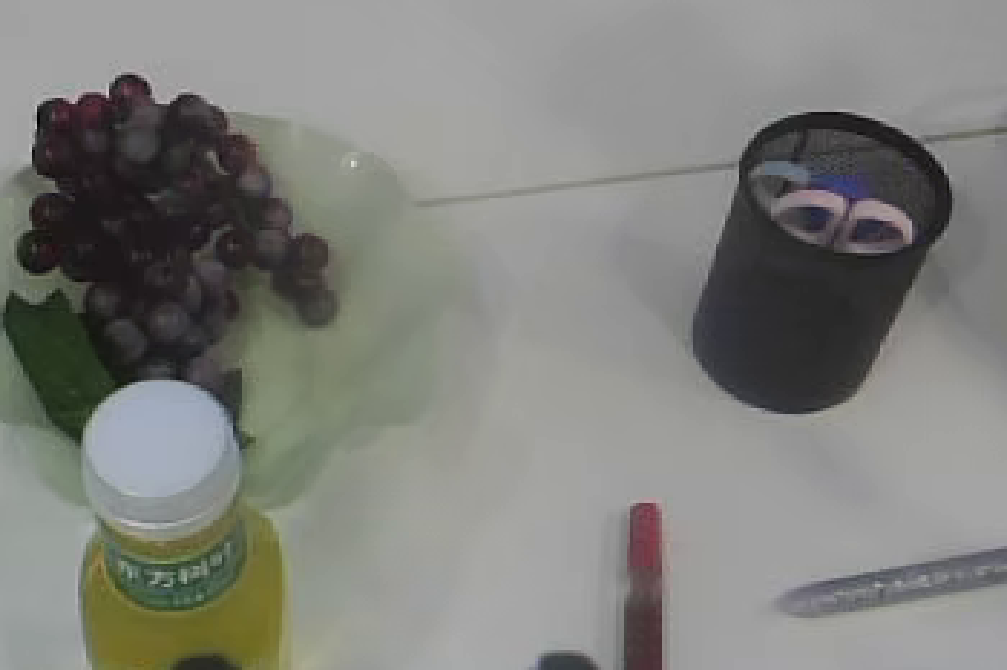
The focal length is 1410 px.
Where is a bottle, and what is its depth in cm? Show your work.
Pixel: (182, 565)
Opposite edges: (81, 603), (282, 590)
Span in pixels = √((282 - 81)² + (603 - 590)²) = 201 px
Actual span ≈ 5.9 cm
Depth = focal length · actual span / span in pixels = 1410 · 5.9 / 201 = 41.4 cm
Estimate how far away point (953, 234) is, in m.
0.69
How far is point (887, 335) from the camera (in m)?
0.60
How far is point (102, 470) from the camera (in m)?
0.36
